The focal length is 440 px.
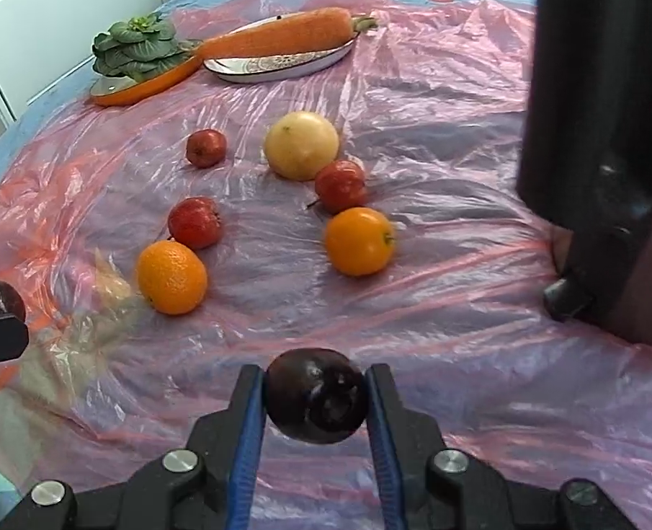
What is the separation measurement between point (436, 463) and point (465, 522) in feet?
0.055

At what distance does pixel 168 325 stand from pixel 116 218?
124 mm

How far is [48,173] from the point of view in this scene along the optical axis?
39.8 centimetres

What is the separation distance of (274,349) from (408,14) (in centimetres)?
47.0

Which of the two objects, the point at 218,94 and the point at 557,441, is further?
the point at 218,94

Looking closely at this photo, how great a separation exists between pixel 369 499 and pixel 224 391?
87mm

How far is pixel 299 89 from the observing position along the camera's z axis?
1.315 feet

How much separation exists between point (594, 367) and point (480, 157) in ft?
0.540

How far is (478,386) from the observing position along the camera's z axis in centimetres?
18.1

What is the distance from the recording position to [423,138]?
302 millimetres

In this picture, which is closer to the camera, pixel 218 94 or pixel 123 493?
pixel 123 493

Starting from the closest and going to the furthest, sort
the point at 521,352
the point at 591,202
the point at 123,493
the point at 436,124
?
the point at 123,493
the point at 591,202
the point at 521,352
the point at 436,124

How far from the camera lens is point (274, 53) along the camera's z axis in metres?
0.460

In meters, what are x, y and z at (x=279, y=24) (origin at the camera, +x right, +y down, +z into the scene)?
(-0.051, -0.271, 0.447)

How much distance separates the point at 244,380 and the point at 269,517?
0.284 feet

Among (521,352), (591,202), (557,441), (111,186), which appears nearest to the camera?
(591,202)

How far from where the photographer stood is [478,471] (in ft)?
0.246

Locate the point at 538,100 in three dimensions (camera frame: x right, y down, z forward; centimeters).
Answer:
(6.0, -4.6, 10.9)

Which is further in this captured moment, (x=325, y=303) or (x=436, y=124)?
(x=436, y=124)

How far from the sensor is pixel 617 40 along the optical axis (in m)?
0.081

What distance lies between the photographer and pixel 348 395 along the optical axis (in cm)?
10.7

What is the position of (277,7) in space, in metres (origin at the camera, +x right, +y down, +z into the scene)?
(-0.070, -0.386, 0.584)

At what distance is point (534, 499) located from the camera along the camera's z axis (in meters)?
0.070
